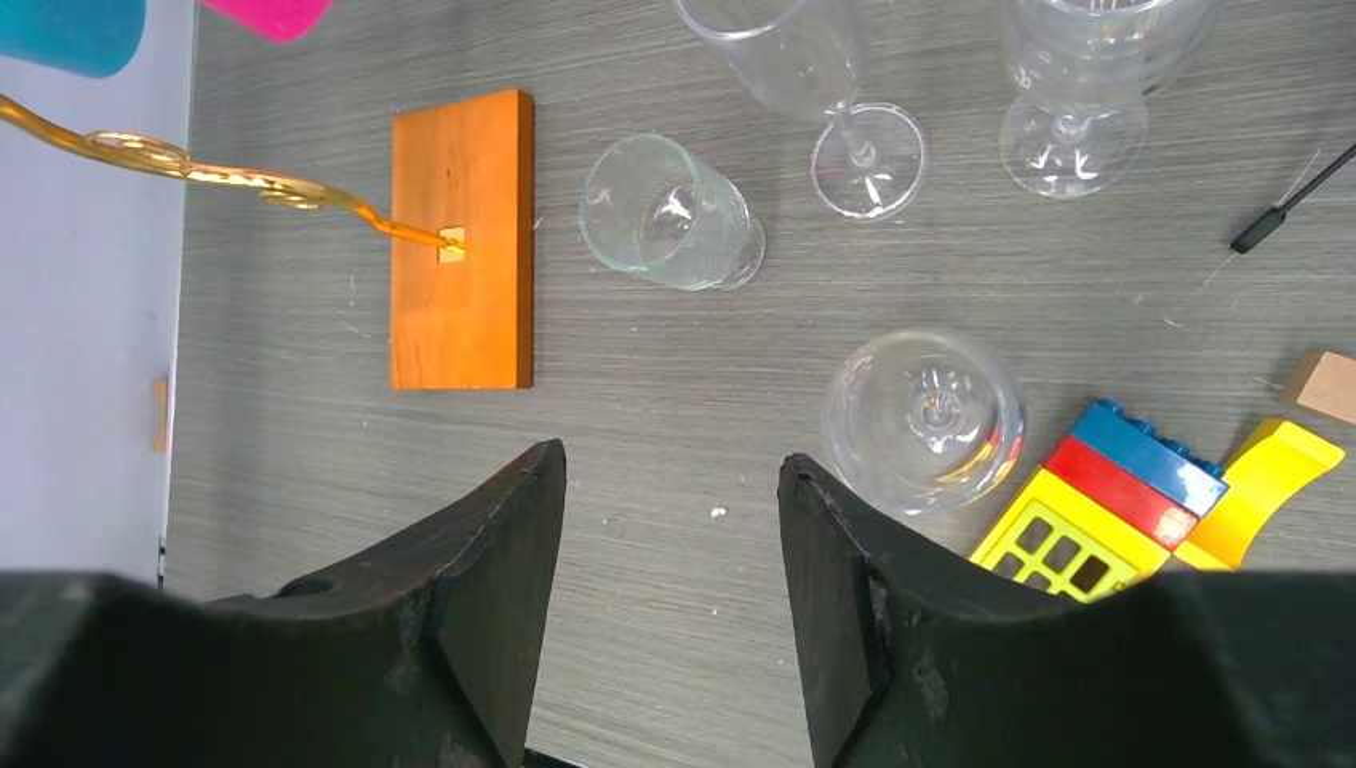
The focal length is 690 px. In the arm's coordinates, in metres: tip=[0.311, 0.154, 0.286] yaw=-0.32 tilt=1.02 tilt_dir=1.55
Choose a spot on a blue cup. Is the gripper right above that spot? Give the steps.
Blue cup: at (77, 36)
Where the gripper would land: (885, 447)
Error right in the picture ~ -0.351 m
Error up in the picture ~ 0.206 m
Picture right, in the arm's axes = (cos(yaw), sin(yaw)) = (cos(-0.32), sin(-0.32)) = (0.949, -0.315)
Picture up, in the arm's axes = (-sin(yaw), cos(yaw)) = (0.315, 0.949)
Move = error right * picture right + error up * picture up = -0.351 * (0.949, -0.315) + 0.206 * (0.315, 0.949) = (-0.268, 0.306) m
Goal = tip + move = (0.311, 0.154) + (-0.268, 0.306) = (0.043, 0.460) m
Length of the move = sqrt((-0.268)**2 + 0.306**2) = 0.407 m
Lined up (within 0.02 m)? 0.407 >= 0.02, so no
